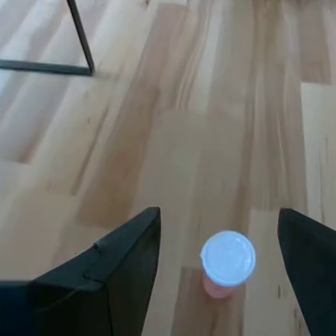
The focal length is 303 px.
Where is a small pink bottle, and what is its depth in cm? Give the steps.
Position in the image: (226, 263)
Opposite edges: (203, 264), (255, 264)
Size in the image = 255 - 203 = 52 px
True size ≈ 2.5 cm
Distance from the camera = focal length × true size / size in the image = 303 × 2.5 / 52 = 14.6 cm
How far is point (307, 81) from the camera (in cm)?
29.7
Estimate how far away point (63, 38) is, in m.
0.325
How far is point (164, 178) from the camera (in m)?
0.238
